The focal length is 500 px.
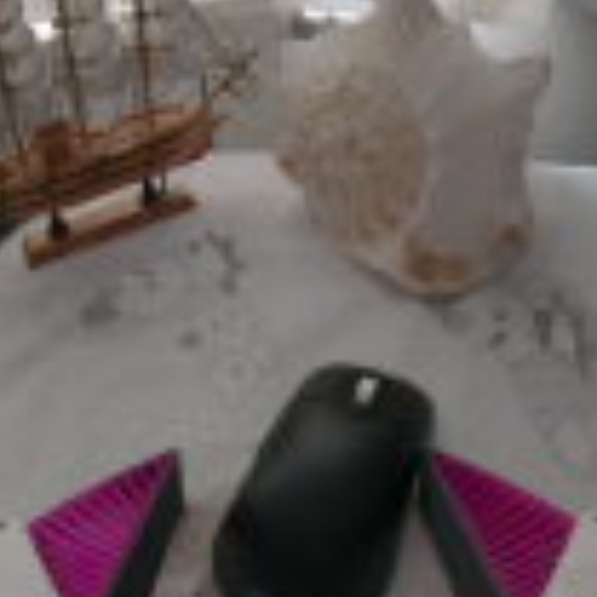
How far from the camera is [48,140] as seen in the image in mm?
272

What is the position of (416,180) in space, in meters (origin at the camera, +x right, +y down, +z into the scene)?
(0.065, -0.064, 0.266)

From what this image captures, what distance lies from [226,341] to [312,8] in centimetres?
43.9

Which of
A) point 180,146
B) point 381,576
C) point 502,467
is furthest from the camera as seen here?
point 180,146

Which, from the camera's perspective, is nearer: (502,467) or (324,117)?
(502,467)

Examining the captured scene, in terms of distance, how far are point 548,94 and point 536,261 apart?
1.409ft

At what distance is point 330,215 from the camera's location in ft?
1.040

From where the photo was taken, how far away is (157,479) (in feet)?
0.427

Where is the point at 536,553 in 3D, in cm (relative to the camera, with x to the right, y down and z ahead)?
(5.0, 5.5, 8.8)

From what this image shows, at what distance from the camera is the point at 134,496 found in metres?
0.120

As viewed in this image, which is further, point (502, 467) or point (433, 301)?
point (433, 301)

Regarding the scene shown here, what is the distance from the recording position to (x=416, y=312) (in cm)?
27.8

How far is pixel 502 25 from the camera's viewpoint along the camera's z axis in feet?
1.413

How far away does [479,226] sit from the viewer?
271 mm

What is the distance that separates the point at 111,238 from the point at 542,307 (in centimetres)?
28.9

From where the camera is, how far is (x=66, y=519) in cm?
10.3

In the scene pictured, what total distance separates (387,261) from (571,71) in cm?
52.0

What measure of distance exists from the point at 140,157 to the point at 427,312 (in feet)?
0.675

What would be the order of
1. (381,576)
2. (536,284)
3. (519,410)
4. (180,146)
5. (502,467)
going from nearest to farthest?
(381,576) < (502,467) < (519,410) < (536,284) < (180,146)

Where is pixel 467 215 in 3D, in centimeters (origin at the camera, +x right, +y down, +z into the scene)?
(9.5, -4.6, 26.7)

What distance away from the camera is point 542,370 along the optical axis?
9.58 inches

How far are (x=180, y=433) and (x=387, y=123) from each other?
194 millimetres

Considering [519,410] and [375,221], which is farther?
[375,221]
